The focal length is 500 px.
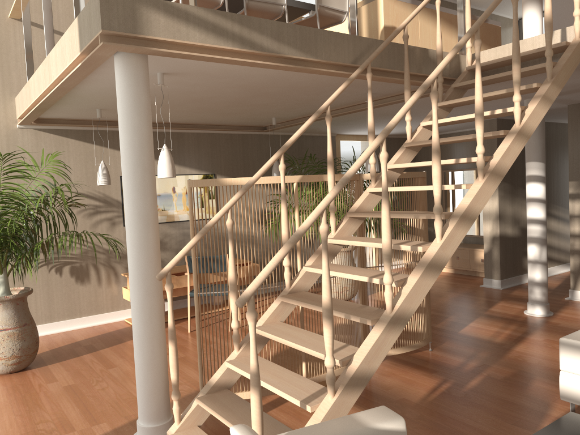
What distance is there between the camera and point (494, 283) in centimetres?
710

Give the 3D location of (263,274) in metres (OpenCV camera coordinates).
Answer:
(-0.11, 0.25, 2.17)

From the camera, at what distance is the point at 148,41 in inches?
117

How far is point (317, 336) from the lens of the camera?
2.97 meters

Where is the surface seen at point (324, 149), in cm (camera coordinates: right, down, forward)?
(56, -110, 817)

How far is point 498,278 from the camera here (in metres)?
7.06

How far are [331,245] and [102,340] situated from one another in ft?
10.5

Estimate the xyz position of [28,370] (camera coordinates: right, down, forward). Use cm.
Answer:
(-240, 140, 462)

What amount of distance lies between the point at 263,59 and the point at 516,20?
1677 mm

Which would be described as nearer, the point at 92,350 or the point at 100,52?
the point at 100,52

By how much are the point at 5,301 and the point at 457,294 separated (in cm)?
535

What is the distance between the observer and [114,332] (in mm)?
5772

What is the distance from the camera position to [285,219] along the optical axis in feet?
11.0

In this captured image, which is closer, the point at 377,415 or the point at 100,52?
the point at 377,415

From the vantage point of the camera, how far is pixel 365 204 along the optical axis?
12.4 feet

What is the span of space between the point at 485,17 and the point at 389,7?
8.79 feet

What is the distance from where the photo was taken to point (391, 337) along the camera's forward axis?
8.58 feet

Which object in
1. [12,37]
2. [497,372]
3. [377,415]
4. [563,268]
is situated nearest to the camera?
[377,415]

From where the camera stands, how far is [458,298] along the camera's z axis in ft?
21.7

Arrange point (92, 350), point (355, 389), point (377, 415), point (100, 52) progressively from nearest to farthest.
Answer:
1. point (377, 415)
2. point (355, 389)
3. point (100, 52)
4. point (92, 350)

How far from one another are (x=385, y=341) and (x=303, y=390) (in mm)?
495

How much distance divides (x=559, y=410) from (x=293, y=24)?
10.4 feet

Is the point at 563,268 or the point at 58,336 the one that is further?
the point at 563,268
